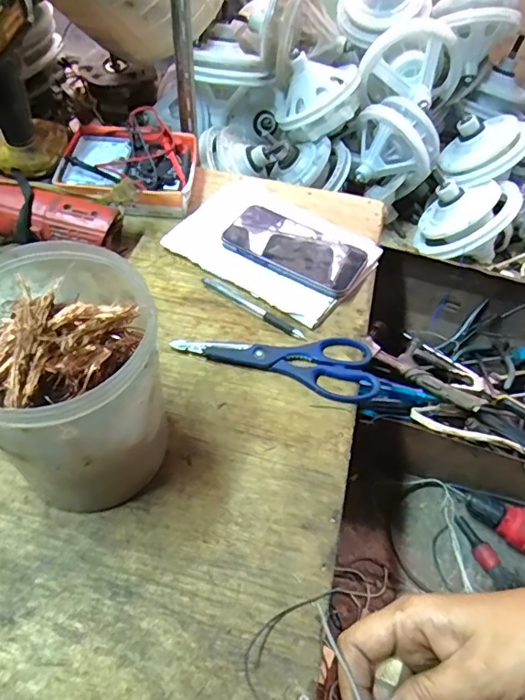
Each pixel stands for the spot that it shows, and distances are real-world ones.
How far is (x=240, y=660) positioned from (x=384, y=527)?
436mm

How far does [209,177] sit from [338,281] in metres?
0.254

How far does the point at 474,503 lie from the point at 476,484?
2.8 cm

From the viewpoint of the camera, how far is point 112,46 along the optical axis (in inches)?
30.87

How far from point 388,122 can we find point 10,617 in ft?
2.544

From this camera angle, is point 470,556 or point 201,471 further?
point 470,556

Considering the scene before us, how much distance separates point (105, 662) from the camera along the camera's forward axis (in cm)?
36.9

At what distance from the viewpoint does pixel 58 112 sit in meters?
0.945

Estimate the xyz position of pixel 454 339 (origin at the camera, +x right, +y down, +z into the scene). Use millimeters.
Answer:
(297, -16, 805)

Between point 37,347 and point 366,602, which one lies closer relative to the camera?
point 37,347

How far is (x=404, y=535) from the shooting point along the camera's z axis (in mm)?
759

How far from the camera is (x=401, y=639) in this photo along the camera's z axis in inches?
10.90

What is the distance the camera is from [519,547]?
722 millimetres

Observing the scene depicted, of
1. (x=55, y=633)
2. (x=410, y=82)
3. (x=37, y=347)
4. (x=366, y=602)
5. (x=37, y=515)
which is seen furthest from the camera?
(x=410, y=82)

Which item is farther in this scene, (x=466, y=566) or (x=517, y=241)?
(x=517, y=241)

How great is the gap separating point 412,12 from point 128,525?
0.804 m

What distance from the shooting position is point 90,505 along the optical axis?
0.421 metres

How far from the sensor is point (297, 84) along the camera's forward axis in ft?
2.638

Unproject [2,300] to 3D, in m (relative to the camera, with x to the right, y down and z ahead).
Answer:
(-0.187, -0.036, 0.372)

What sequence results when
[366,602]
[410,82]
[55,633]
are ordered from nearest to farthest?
1. [55,633]
2. [366,602]
3. [410,82]

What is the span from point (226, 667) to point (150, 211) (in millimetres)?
494

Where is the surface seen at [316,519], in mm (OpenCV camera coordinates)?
(45, 143, 438)

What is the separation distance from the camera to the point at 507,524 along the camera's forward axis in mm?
722
